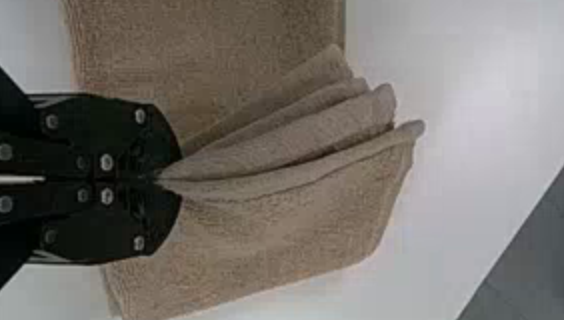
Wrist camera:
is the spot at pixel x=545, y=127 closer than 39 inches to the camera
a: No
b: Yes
b
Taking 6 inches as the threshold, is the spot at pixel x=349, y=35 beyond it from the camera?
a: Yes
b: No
a
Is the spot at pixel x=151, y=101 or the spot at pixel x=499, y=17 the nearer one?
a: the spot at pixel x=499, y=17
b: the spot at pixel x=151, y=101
b
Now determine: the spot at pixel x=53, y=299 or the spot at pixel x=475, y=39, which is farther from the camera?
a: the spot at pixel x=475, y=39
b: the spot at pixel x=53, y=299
a
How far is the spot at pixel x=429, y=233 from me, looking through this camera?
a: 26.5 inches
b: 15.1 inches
b
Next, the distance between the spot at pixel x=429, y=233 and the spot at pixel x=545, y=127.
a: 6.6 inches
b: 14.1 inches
a
